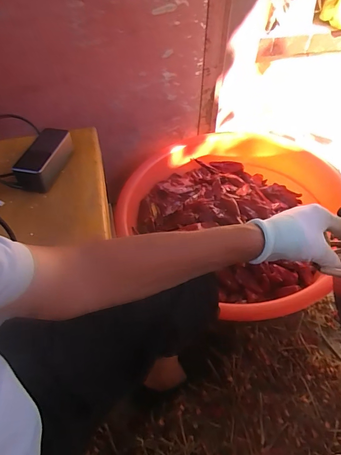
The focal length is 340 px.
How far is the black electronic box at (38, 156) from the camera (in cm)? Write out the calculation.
Edges: (66, 130), (24, 189)
True size: about 13.3 cm
Size in the image = sqrt((66 - 24)^2 + (189 - 130)^2) = 72 px
Depth = focal length * true size / size in the image = 340 * 13.3 / 72 = 62.8 cm
